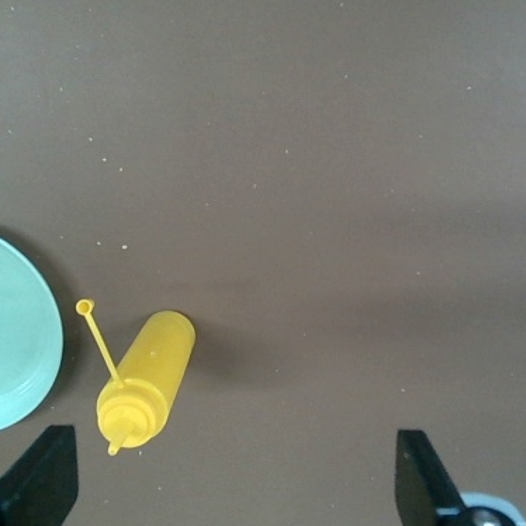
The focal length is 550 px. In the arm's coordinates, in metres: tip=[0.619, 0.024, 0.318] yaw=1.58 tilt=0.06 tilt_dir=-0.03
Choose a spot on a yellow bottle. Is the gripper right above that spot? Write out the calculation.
Yellow bottle: at (135, 401)
Spot straight below the gripper: (262, 245)
Offset right in the picture ≈ -0.080 m
Offset up in the picture ≈ -0.073 m
Picture right, in the arm's axes = (cos(yaw), sin(yaw)) = (cos(1.58), sin(1.58)) = (-0.009, 1.000)
Picture up, in the arm's axes = (-sin(yaw), cos(yaw)) = (-1.000, -0.009)
Move = offset right * picture right + offset up * picture up = -0.080 * (-0.009, 1.000) + (-0.073) * (-1.000, -0.009) = (0.074, -0.079) m
Target = tip + move = (0.619, 0.024) + (0.074, -0.079) = (0.693, -0.055) m
Distance to move = sqrt(0.074^2 + (-0.079)^2) = 0.108 m
Lined up (within 0.02 m)? 0.108 >= 0.02, so no
